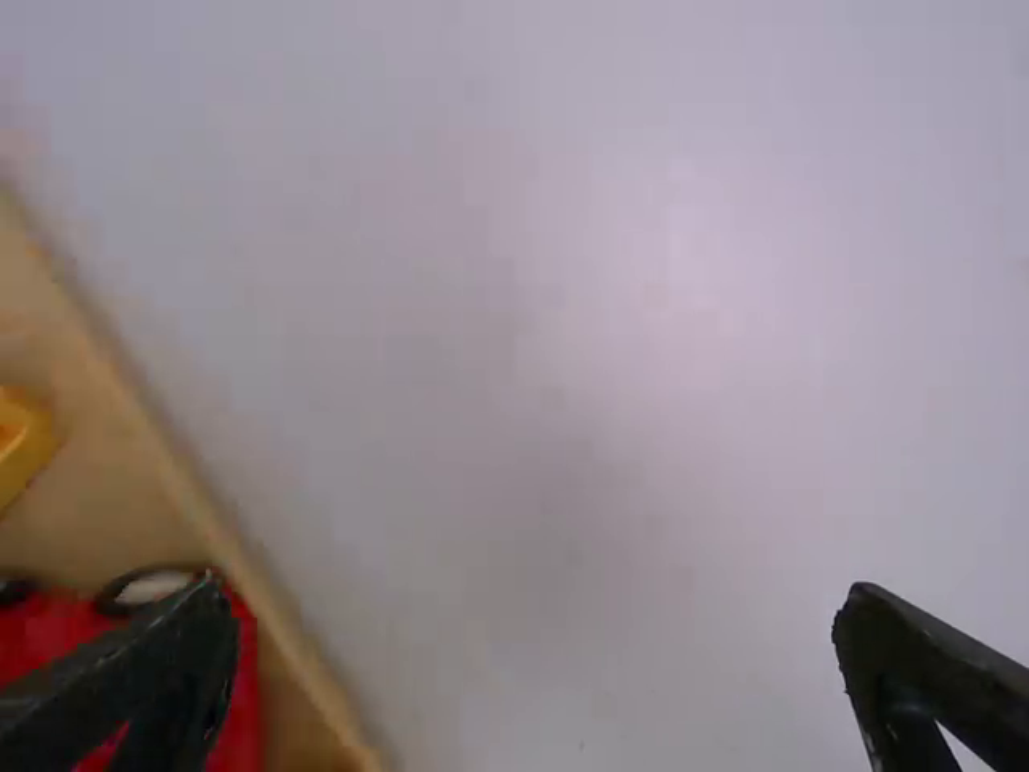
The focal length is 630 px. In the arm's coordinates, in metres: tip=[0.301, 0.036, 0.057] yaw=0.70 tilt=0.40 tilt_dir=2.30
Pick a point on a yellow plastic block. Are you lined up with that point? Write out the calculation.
Yellow plastic block: pixel (26, 427)
Going straight down, the gripper lands at: (534, 490)
Offset right in the image ≈ -0.130 m
Offset up in the image ≈ 0.023 m
Image right, in the arm's axes = (cos(yaw), sin(yaw)) = (cos(0.70), sin(0.70)) = (0.765, 0.644)
Image up, in the arm's axes = (-sin(yaw), cos(yaw)) = (-0.644, 0.765)
Move = offset right × image right + offset up × image up = -0.130 × (0.765, 0.644) + 0.023 × (-0.644, 0.765) = (-0.114, -0.066) m
Goal = tip + move = (0.301, 0.036) + (-0.114, -0.066) = (0.187, -0.030) m
Distance to move = √((-0.114)² + (-0.066)²) = 0.132 m
Lined up (within 0.02 m)? 0.132 ≥ 0.02, so no
